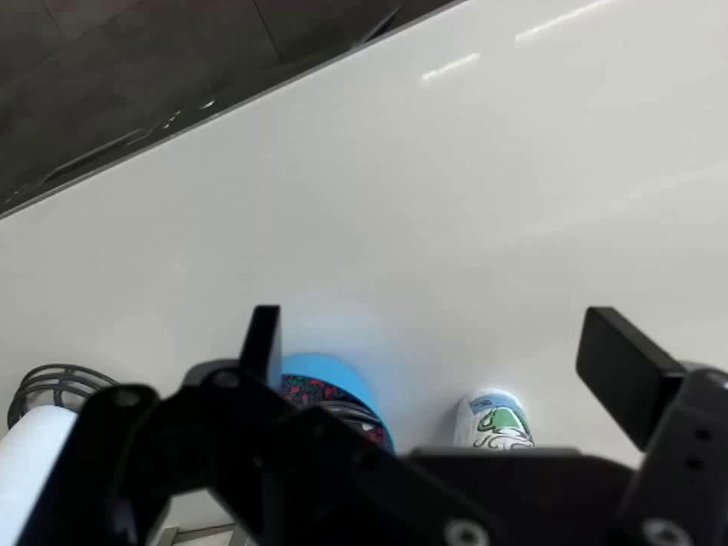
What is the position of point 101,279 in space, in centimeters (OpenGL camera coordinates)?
(-25.3, -0.6, -52.1)

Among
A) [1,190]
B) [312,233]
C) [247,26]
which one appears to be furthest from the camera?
[1,190]

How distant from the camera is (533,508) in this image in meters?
0.085

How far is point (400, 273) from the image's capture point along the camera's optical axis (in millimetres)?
476

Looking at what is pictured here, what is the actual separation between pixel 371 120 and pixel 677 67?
0.202 metres

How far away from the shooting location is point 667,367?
13.1 cm

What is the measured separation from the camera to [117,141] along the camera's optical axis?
1.431 metres

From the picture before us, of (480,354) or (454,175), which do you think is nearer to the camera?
(454,175)

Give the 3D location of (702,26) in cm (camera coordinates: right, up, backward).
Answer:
(21.1, 15.4, -36.6)

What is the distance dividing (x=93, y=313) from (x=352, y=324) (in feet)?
0.865

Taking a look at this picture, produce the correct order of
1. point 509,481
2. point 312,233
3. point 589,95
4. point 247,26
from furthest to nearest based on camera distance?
point 247,26 → point 312,233 → point 589,95 → point 509,481

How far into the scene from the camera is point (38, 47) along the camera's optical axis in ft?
4.393

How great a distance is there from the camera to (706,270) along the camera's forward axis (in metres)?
0.441

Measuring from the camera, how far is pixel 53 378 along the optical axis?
0.571m

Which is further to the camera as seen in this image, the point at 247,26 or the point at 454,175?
the point at 247,26

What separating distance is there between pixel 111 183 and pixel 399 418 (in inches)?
13.65

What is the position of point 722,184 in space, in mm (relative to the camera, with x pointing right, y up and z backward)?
(250, 62, -410)

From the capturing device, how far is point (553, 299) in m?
0.469

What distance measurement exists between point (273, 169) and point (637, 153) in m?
0.268

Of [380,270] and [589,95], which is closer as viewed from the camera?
[589,95]

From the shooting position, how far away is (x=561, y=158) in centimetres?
41.4

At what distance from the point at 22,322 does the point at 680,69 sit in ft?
2.038

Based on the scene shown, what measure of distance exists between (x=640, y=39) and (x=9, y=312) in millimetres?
608
